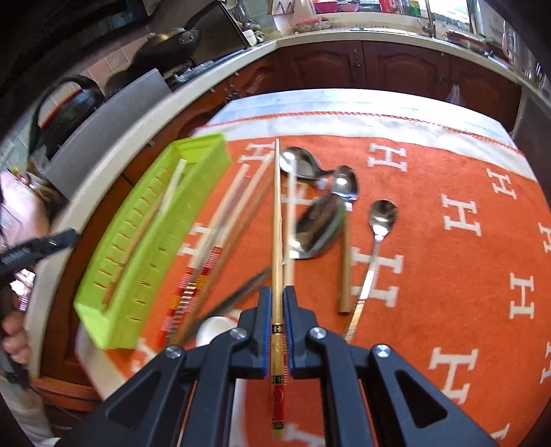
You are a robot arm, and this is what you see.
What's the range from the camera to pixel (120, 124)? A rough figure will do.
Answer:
30 centimetres
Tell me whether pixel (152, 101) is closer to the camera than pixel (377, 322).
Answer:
no
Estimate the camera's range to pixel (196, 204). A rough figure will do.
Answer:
24 centimetres
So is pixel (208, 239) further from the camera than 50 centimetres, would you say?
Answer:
no
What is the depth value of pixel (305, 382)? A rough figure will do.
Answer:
12 centimetres
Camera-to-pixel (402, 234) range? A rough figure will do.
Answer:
16 centimetres
